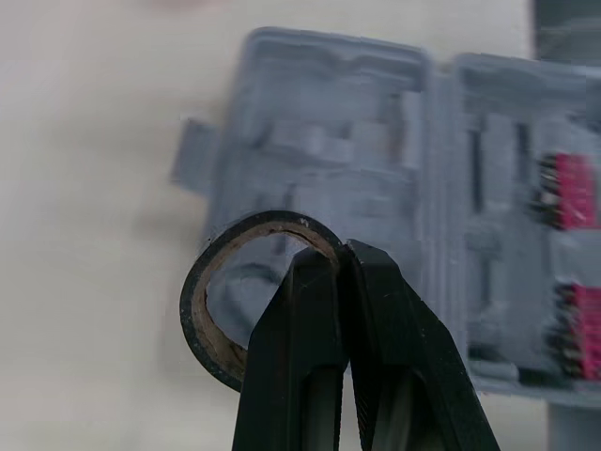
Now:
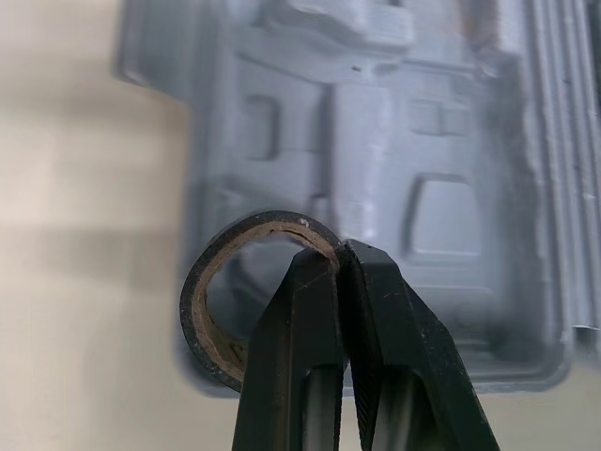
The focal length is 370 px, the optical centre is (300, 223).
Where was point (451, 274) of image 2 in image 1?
hidden
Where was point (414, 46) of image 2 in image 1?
[351, 162]
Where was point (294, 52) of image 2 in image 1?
[276, 165]
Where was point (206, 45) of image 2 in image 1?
[223, 163]
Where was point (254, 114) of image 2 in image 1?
[248, 201]
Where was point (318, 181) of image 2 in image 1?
[281, 242]
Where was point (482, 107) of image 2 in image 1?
[395, 200]
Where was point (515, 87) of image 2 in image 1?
[415, 189]
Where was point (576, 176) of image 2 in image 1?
[445, 247]
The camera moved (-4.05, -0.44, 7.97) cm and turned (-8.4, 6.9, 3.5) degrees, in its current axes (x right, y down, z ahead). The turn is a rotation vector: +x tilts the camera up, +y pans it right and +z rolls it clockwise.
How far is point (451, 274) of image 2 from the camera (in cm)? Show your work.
In image 1: hidden, so can't triangulate
Depth ≈ 12.4 cm
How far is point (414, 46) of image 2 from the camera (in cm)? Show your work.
In image 1: (351, 162)
Lens distortion: small
With the camera's turn undone = (351, 162) rotated by (8.4, -6.9, -3.5) degrees = (301, 104)
Disparity in x = 301 - 414 = -113 px
Pixels from centre = 301 - 300 = 1 px
Depth = (focal length × move right - pixels from centre × move ahead) / disparity = (370 × (-4.05) - 1 × 7.97) / (-113) = (-1498.5 - 7.97) / (-113) = -1506.47 / (-113) = 13.3 cm
